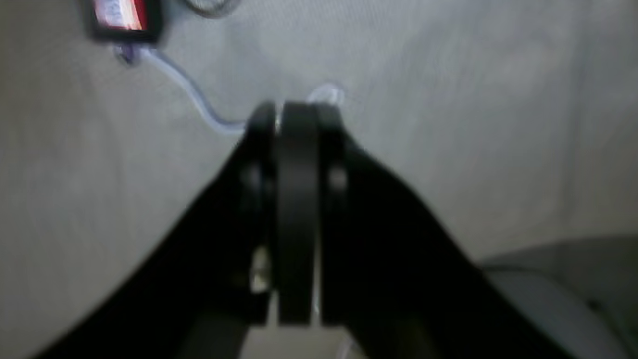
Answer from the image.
Query: Going by depth from the camera, is the surface at 65,42 the nearer one relative to the surface at 481,134?
Result: yes
Query: Depth to the surface at 518,57, please. Report lengths in cm. Just the number.
Result: 31.9
Query: What's the depth to the surface at 589,57 (cm)? Just the number.
Result: 32.3
Query: Please estimate how far the surface at 544,255 lies from the surface at 4,116. Report lengths in cm. Just the number.
Result: 42.5
Query: What distance is the surface at 573,117 from the camera at (cm)? Just the number.
Result: 35.1
Query: Give me the depth of the surface at 544,255. Report lengths in cm. Just the number.
Result: 44.0
Query: What distance separates the surface at 65,42 from the surface at 481,134 (cm)? Just the number.
Result: 27.1
Query: camera to the surface at 4,116 distance pls
Report lengths in cm. Just the number.
Result: 31.5
